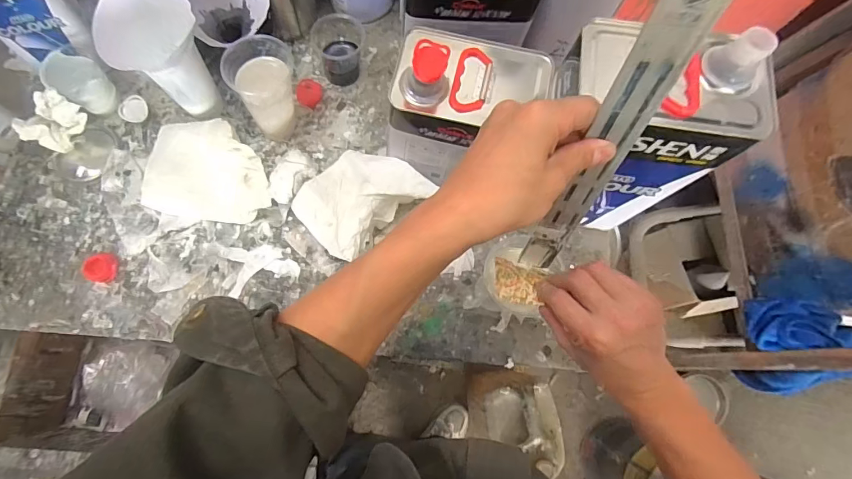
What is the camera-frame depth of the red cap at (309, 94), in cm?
65.4
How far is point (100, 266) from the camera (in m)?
0.579
